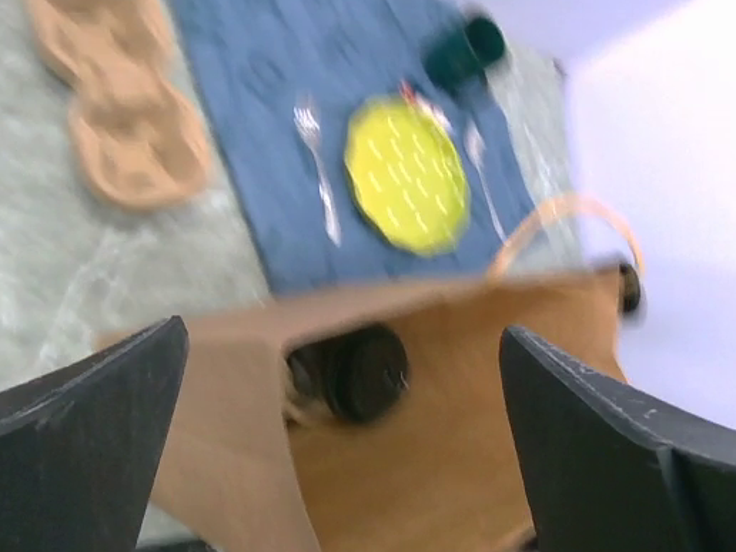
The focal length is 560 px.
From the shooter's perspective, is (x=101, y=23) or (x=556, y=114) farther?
(x=556, y=114)

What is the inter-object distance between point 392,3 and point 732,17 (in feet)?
1.694

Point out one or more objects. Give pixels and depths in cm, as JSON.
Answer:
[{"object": "yellow plate", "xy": [404, 176], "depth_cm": 70.7}, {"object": "dark green mug", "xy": [465, 50], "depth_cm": 72.9}, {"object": "fork", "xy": [308, 133], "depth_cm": 63.2}]

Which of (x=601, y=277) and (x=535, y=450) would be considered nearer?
(x=535, y=450)

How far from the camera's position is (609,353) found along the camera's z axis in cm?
35.3

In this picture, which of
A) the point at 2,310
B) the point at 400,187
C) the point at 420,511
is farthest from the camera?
the point at 400,187

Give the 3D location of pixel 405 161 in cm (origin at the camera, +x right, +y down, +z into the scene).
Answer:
(4.8, -14.6, 71.3)

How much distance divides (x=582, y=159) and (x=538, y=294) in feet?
2.294

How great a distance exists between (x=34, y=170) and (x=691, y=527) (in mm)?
517

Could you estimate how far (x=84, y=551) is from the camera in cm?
9.7

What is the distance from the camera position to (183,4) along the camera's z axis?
561mm

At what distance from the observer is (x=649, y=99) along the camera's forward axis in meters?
0.919

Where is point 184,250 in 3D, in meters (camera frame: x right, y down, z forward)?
(-0.173, -0.024, 0.524)

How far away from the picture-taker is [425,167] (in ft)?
2.408

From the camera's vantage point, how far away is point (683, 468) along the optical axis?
65 millimetres

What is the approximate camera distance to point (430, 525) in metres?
0.331

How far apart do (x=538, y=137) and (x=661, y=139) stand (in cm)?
19.2

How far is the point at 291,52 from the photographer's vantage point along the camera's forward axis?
63.8 cm
